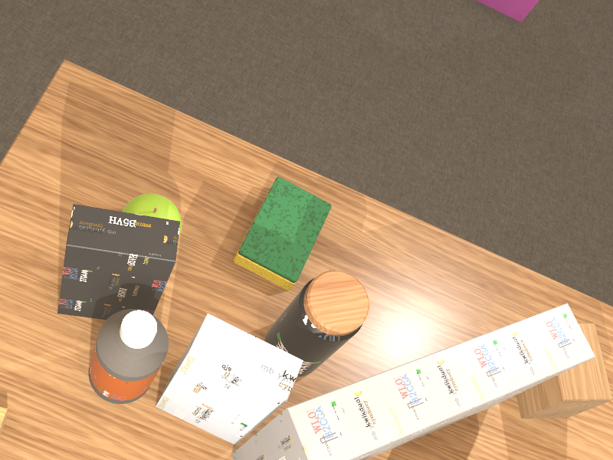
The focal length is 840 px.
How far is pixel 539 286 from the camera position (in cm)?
102.5

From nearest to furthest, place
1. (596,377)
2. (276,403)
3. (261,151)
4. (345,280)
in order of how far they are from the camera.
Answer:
(276,403)
(345,280)
(596,377)
(261,151)

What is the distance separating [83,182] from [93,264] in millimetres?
206

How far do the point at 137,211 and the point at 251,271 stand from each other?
14.5cm

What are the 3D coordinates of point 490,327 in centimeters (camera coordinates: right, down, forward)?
(21.5, 11.4, 97.8)

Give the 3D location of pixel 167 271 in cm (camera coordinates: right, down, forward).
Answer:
(-12.1, 3.6, 72.7)

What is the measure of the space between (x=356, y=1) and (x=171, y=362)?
144.0 cm

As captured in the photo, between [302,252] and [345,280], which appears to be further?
[302,252]

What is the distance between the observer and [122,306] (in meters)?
0.808

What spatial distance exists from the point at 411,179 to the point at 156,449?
47.34 inches

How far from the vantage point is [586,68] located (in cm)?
222.5

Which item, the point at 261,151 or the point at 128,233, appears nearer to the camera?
the point at 128,233

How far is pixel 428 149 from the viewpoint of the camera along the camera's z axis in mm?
1950

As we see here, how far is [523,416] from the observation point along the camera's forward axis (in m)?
0.934

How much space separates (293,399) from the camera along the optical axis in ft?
2.853

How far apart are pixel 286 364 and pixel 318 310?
0.081 m

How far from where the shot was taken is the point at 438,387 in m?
0.701

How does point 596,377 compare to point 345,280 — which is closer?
point 345,280

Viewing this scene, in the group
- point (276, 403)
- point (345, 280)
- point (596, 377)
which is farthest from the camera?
point (596, 377)

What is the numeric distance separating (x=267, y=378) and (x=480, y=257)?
0.425 metres

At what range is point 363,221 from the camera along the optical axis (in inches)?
38.88

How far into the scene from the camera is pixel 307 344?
788 millimetres

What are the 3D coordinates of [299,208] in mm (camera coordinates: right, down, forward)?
(-8, -23, 933)
